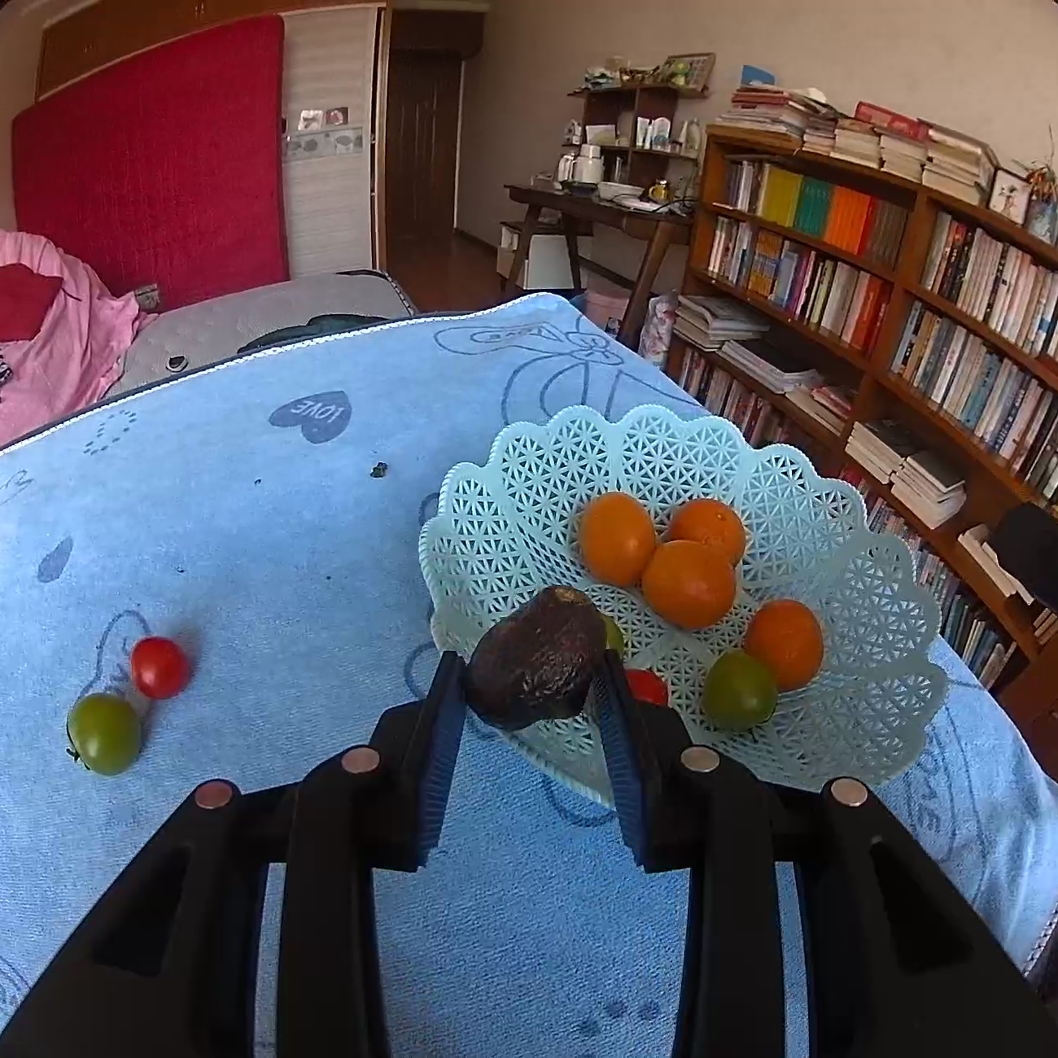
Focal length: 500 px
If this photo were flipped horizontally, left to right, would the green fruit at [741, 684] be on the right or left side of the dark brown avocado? Left
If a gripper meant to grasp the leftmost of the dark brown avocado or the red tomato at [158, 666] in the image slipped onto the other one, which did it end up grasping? The dark brown avocado
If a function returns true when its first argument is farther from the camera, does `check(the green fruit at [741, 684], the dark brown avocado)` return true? Yes
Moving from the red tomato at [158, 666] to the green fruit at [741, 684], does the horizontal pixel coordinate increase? Yes
